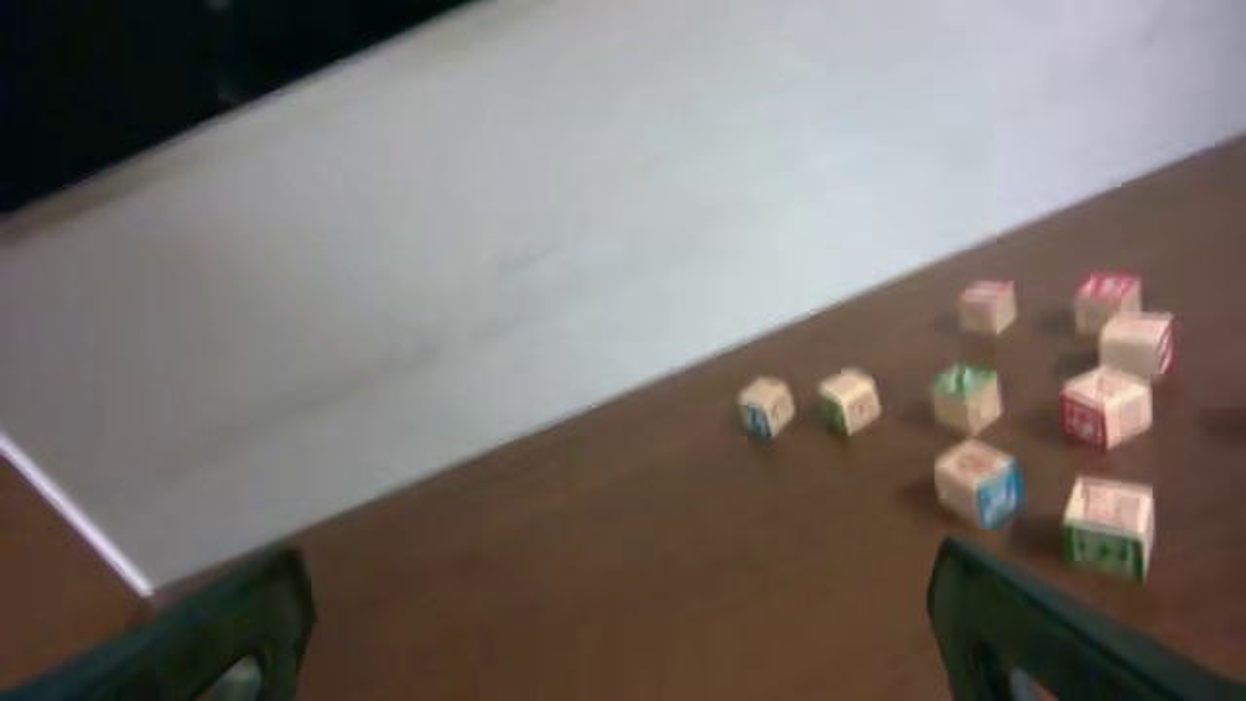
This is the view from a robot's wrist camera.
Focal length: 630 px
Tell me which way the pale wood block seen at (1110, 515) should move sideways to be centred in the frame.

left

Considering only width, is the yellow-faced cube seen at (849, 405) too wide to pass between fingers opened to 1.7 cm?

Yep

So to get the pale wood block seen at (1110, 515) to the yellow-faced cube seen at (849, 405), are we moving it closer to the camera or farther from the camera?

farther

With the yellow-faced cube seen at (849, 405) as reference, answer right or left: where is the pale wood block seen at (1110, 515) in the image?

right

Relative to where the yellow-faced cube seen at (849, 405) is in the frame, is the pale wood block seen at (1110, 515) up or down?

down

